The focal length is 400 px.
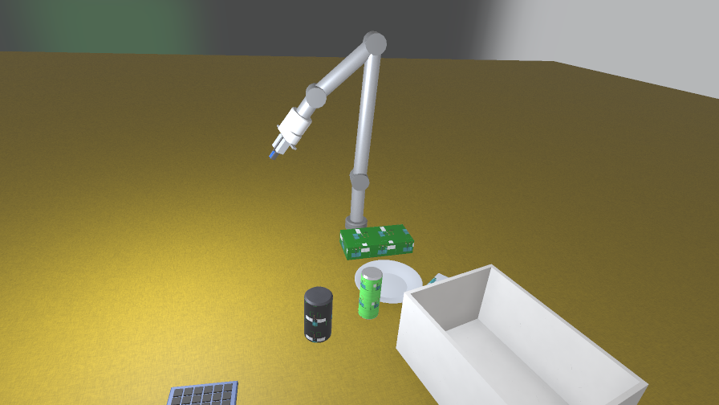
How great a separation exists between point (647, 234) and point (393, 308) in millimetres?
1111

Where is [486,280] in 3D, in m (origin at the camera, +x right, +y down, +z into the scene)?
(0.316, 0.192, 0.998)

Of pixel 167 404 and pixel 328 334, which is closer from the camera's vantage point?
pixel 167 404

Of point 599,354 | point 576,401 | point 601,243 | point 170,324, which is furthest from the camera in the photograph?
point 601,243

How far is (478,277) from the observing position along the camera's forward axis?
97.6 centimetres

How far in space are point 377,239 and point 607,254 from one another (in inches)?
31.74

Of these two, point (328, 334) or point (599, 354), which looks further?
point (328, 334)

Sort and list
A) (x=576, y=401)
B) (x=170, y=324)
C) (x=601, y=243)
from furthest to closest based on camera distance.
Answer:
(x=601, y=243) > (x=170, y=324) > (x=576, y=401)

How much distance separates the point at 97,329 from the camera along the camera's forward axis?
0.950 m

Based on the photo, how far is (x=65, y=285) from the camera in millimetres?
1074

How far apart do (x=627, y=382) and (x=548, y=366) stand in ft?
0.561

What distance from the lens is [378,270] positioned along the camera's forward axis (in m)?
1.001

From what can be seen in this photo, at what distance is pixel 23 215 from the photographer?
136.3 cm

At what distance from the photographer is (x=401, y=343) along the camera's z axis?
92.8 cm

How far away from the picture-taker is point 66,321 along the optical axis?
0.964m

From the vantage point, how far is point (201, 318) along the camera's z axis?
1.001 meters

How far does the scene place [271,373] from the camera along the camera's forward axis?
87.3cm

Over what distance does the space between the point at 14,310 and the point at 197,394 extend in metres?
0.568

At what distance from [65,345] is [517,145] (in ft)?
7.487

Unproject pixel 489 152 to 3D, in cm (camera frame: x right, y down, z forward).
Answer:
(72.2, -27.9, 224.1)

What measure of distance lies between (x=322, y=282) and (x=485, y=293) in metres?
0.446

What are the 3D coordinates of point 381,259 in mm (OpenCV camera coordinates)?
(68, 176, 1232)
